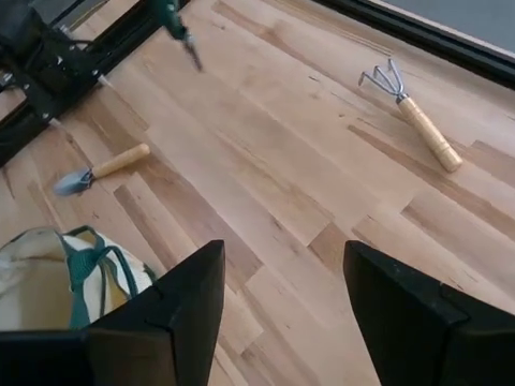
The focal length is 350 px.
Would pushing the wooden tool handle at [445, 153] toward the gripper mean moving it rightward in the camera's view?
No

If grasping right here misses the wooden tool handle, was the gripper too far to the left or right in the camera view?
Left

